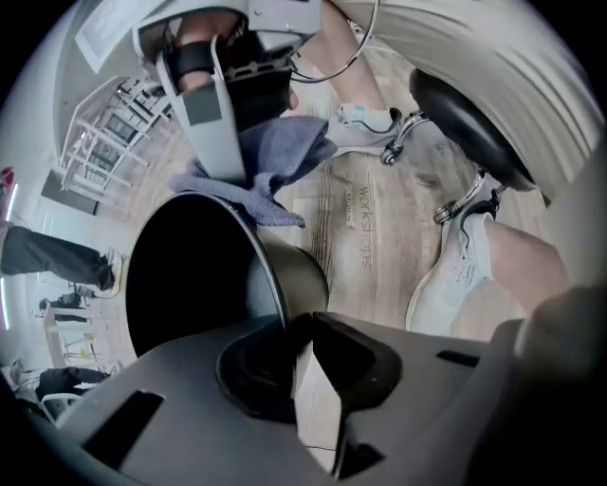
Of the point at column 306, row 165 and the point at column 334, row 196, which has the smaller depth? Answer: point at column 306, row 165
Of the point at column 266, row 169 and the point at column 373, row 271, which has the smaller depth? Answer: point at column 266, row 169
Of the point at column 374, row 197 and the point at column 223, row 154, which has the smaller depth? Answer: point at column 223, row 154
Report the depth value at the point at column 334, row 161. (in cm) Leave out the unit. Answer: 35.3
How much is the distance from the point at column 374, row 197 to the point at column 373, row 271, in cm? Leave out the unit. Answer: 16.8
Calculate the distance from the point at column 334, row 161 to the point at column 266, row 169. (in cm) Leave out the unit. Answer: 31.0
